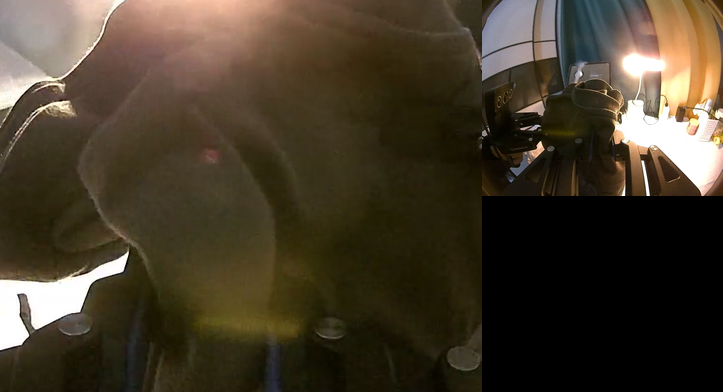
The spot at pixel column 114, row 209 and the dark ribbed sock located at column 280, row 117 differ in depth, and the closer of them is the spot at pixel column 114, row 209.
The spot at pixel column 283, row 19 appears at a camera distance of 11.5 cm.
The depth of the spot at pixel column 296, row 174 is 11.0 cm.
From where the picture was taken, the spot at pixel column 420, row 219 is about 13.0 cm away.
Relative to the camera, the spot at pixel column 459, row 141 is deeper than the spot at pixel column 118, row 181 by 4.2 cm.
The z-distance from the camera to the spot at pixel column 199, row 268 is 8.9 cm.
Straight-line distance, the spot at pixel column 283, row 19 to the spot at pixel column 199, row 268: 7.2 cm.
